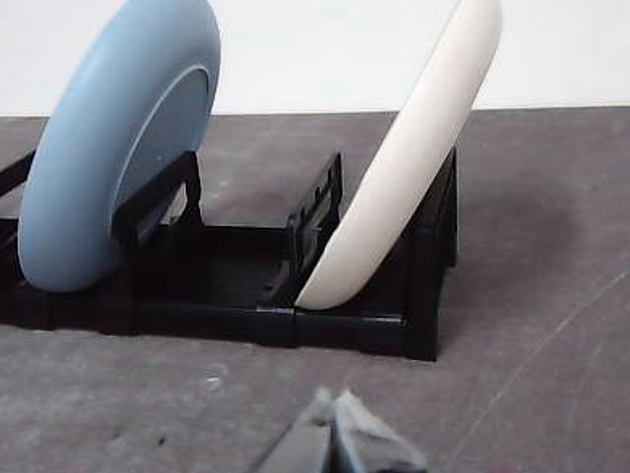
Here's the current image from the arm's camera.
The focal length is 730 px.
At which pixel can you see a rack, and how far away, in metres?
(209, 284), 0.469 m
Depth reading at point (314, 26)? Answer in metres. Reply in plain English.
Its depth is about 0.770 m.
